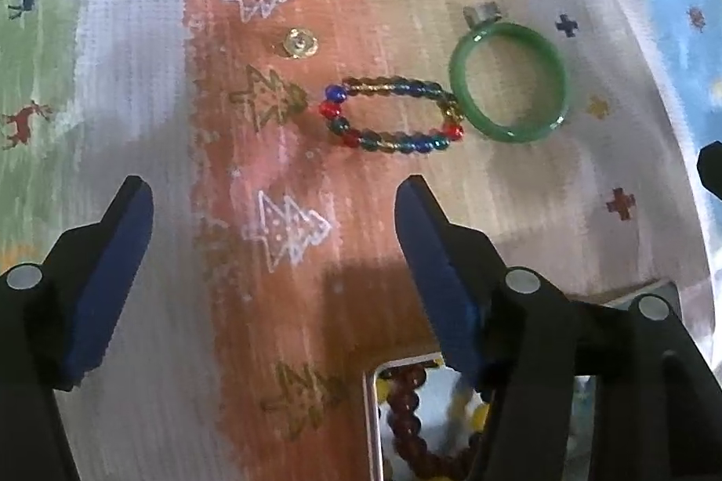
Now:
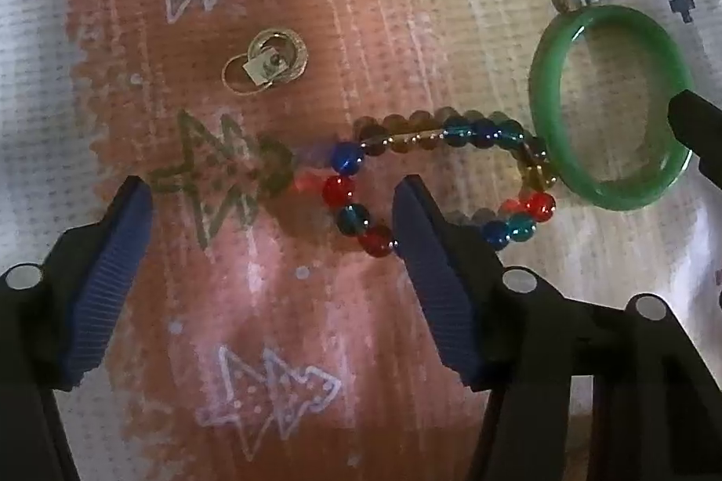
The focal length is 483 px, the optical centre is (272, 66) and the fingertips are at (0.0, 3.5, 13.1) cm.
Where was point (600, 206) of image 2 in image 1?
[499, 140]
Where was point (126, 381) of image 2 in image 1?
[202, 205]
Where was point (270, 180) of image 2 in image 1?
[294, 105]
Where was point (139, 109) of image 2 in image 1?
[224, 63]
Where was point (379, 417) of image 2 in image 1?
[355, 257]
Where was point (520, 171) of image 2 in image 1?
[442, 114]
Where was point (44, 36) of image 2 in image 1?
[168, 22]
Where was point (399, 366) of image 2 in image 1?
[366, 219]
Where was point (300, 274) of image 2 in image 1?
[308, 155]
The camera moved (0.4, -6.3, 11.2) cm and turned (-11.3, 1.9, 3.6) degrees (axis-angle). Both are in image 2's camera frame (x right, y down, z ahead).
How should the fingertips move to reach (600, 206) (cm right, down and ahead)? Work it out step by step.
Match in image 1: (499, 140)
Lens distortion: too large to triangulate
Depth by eye ≈ 12.9 cm
Right of the camera ≈ 10.9 cm
Down from the camera ≈ 4.7 cm
From the fingertips = (right, down, depth) − fingertips = (10.9, 4.7, 12.9) − (0.0, 3.5, 13.1) = (10.9, 1.2, -0.2) cm
Between the fingers? no
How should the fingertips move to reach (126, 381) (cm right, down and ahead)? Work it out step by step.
Match in image 1: (202, 205)
Lens distortion: too large to triangulate
Depth by eye ≈ 11.2 cm
Right of the camera ≈ -4.2 cm
Down from the camera ≈ 9.0 cm
From the fingertips = (right, down, depth) − fingertips = (-4.2, 9.0, 11.2) − (0.0, 3.5, 13.1) = (-4.2, 5.5, -1.9) cm
Between the fingers? no
